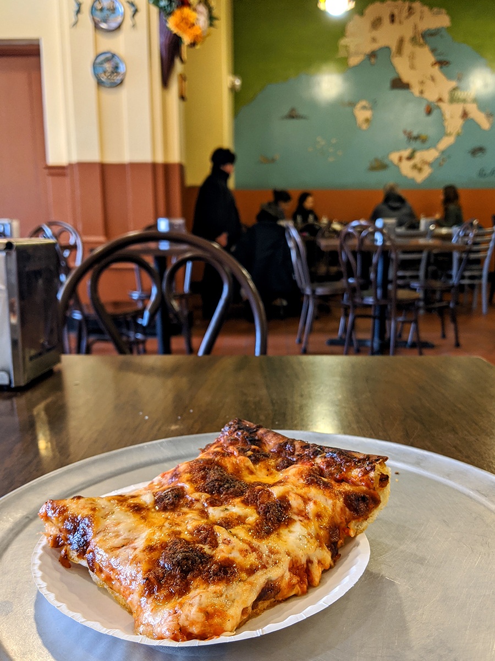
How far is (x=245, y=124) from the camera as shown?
7.68 meters

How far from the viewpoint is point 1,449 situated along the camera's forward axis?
2.08ft

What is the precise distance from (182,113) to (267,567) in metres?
5.89

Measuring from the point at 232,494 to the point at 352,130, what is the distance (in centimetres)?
805

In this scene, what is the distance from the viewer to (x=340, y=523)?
38cm

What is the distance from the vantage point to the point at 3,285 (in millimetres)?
851

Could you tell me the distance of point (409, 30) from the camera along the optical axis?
7.48m

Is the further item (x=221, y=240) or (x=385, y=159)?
(x=385, y=159)

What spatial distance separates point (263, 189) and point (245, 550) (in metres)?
7.82

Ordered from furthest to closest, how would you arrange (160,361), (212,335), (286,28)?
(286,28) > (212,335) > (160,361)

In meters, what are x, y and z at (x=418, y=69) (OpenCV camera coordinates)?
(2.38, -3.62, 7.57)

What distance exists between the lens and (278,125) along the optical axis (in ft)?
25.3

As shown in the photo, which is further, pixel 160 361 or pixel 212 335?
pixel 212 335

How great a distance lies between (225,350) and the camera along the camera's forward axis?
4379mm

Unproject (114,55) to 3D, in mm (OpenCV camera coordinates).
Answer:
(-1111, -2293, 4559)

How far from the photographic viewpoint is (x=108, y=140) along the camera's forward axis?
15.5ft

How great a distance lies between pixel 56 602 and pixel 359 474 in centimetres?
22

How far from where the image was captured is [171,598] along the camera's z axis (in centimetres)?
31

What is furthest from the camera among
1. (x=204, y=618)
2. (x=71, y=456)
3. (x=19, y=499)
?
(x=71, y=456)

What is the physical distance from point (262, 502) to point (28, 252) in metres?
0.67

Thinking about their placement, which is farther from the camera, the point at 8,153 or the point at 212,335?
the point at 8,153

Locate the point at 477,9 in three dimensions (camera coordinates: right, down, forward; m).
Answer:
(3.15, -4.40, 7.46)

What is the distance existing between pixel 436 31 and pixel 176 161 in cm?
488
